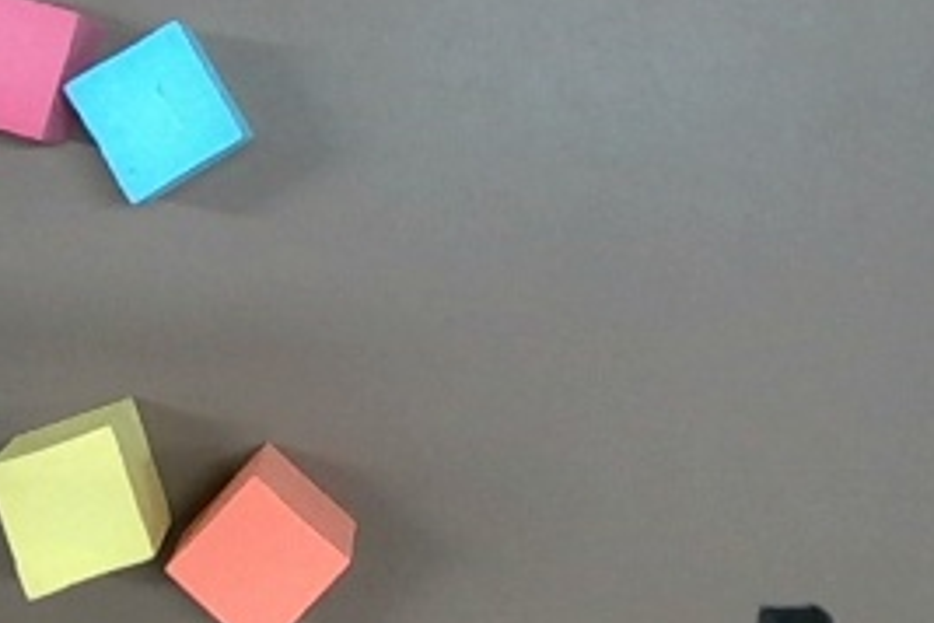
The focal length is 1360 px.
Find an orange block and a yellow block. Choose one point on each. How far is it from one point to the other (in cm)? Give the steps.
Orange block: at (260, 551), depth ≈ 59.8 cm
Yellow block: at (75, 488), depth ≈ 59.4 cm
Difference in the image plane ≈ 8.6 cm
Depth difference = 59.8 − 59.4 = 0.4 cm
Total distance = √(difference in the image plane² + depth difference²) = √(8.6² + 0.4²) = 8.6 cm
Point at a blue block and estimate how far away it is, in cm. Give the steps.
Position in the image: (159, 113)
Edges: (123, 53), (195, 173)
Apparent size = √((195 − 123)² + (173 − 53)²) = 140 px
Real size ≈ 6.2 cm
Distance from the camera = focal length × real size ÷ apparent size = 1360 × 6.2 ÷ 140 = 60.2 cm
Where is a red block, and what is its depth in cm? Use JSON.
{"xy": [5, 50], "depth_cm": 59.5}
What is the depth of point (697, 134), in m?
0.67
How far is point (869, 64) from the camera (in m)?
0.68
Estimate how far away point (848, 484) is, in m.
0.67
